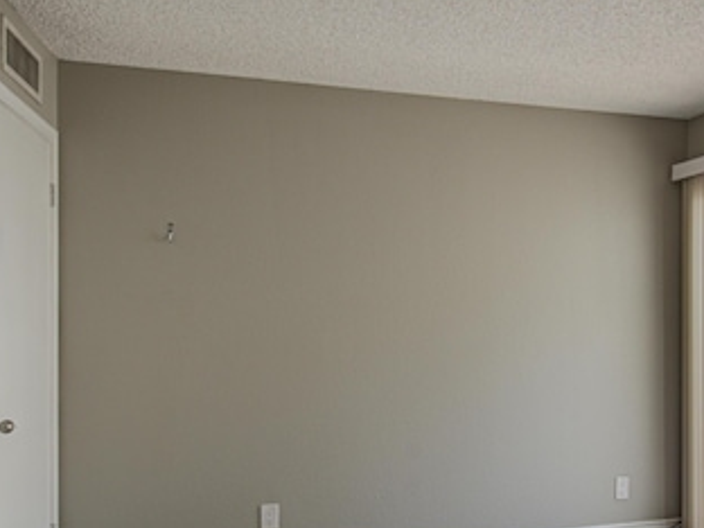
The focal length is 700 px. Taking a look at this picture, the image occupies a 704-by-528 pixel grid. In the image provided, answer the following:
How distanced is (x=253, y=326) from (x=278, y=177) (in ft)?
2.54

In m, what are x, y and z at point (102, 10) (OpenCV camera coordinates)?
(-0.95, -0.99, 3.01)

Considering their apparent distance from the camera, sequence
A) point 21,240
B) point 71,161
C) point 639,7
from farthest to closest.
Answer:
1. point 71,161
2. point 21,240
3. point 639,7

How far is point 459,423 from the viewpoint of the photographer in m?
3.84

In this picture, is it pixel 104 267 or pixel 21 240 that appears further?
pixel 104 267

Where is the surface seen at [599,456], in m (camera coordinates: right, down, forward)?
(1.44, 1.13, 3.92)

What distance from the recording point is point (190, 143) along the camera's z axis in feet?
12.2

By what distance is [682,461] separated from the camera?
3.94 m

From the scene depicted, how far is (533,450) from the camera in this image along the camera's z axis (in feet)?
12.7

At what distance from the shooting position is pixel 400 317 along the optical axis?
383cm

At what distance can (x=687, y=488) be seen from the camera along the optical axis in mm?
3866

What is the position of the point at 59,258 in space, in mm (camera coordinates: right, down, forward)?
(-1328, -22, 3617)

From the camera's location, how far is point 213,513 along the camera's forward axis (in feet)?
12.0

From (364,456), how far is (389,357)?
54 centimetres

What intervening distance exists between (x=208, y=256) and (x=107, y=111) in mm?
828

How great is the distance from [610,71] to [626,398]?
6.23 ft

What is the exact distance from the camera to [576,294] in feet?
12.9

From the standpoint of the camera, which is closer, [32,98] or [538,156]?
[32,98]

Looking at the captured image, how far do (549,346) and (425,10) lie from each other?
2.04 m

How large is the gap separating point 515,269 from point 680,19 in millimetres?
1661

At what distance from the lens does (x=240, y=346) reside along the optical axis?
372 centimetres

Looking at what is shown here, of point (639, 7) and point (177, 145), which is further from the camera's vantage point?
point (177, 145)

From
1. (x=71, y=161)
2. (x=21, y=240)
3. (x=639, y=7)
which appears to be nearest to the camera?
(x=639, y=7)
